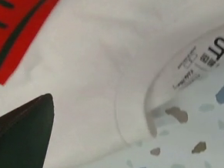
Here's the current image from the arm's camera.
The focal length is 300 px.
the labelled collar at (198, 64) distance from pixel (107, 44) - 7cm
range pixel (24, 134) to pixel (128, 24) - 13cm
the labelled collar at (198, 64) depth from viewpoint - 21cm
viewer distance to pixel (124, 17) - 22cm
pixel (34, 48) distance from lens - 26cm
